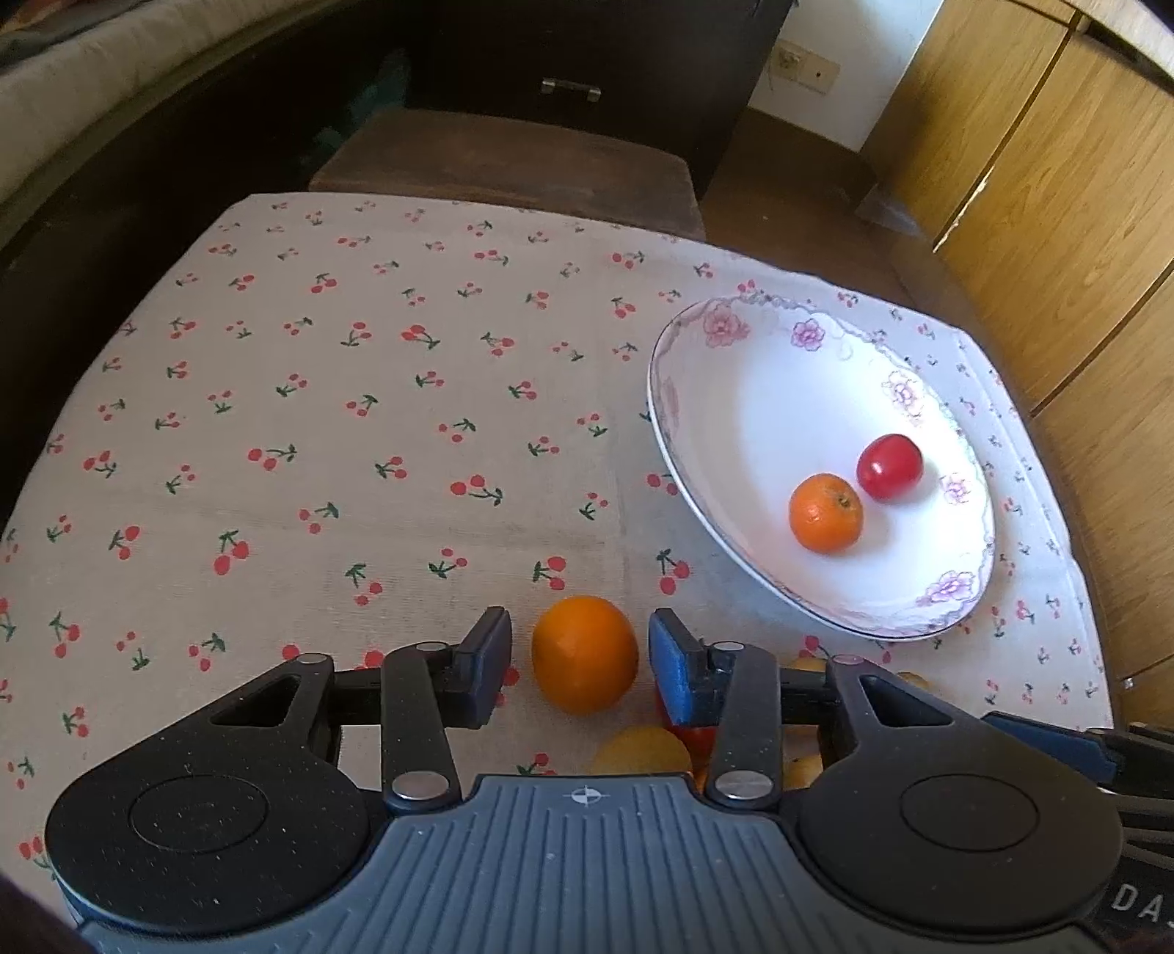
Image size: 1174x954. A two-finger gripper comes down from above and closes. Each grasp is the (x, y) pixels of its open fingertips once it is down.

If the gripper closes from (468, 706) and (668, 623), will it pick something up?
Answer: Yes

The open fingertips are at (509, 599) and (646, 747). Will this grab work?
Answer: No

